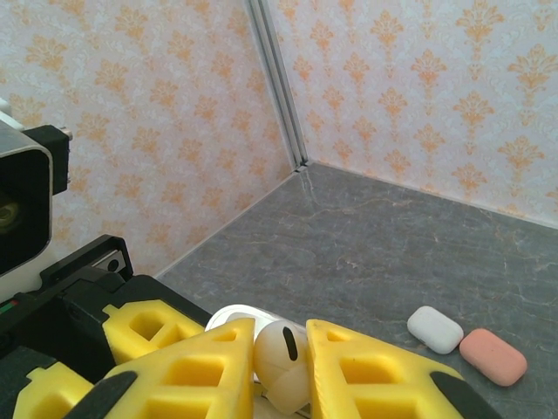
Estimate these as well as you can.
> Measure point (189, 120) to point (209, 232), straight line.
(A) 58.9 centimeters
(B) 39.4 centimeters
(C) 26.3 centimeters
(C) 26.3 centimeters
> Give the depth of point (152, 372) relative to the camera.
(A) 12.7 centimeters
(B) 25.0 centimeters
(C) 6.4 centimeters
(C) 6.4 centimeters
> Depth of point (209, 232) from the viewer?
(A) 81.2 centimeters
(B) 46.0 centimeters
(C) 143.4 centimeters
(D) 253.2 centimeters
(A) 81.2 centimeters
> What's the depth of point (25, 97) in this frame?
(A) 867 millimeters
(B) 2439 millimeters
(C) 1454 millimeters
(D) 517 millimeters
(D) 517 millimeters
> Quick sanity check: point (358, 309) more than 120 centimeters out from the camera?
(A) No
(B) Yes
(A) No
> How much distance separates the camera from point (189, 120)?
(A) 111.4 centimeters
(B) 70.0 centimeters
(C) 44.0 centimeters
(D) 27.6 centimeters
(B) 70.0 centimeters
